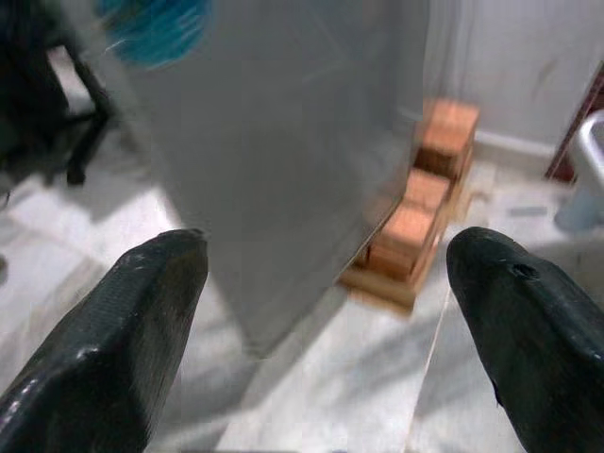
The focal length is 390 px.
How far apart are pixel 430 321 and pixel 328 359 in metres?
0.233

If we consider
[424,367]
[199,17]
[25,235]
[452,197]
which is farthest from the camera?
[25,235]

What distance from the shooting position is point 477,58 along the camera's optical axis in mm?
902

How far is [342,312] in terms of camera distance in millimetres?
862

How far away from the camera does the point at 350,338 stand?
821 mm

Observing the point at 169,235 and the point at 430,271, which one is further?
the point at 430,271

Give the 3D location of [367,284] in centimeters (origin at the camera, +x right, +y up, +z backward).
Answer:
(14.1, -13.0, -84.7)

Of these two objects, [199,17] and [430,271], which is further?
[430,271]

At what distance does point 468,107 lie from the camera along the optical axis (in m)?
0.995

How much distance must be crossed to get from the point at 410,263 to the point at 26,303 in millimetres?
982

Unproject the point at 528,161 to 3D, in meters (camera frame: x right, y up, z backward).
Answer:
(0.604, 0.171, -1.021)

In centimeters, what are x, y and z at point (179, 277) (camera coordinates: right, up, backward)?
(-2.6, -1.1, -8.0)

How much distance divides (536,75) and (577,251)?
1.366ft

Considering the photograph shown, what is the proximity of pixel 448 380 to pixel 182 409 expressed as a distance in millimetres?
533

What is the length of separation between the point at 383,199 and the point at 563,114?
20.74 inches

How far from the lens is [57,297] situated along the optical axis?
39.41 inches

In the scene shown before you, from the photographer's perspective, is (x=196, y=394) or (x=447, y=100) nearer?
(x=196, y=394)

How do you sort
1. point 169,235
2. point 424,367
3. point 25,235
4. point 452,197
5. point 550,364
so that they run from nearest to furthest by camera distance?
point 550,364 → point 169,235 → point 424,367 → point 452,197 → point 25,235

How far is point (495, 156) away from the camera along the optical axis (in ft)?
3.456

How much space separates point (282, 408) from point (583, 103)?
0.927 meters

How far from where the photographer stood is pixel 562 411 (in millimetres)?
62

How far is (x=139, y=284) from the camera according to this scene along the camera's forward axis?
0.218 ft

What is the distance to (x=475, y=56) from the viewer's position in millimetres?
901
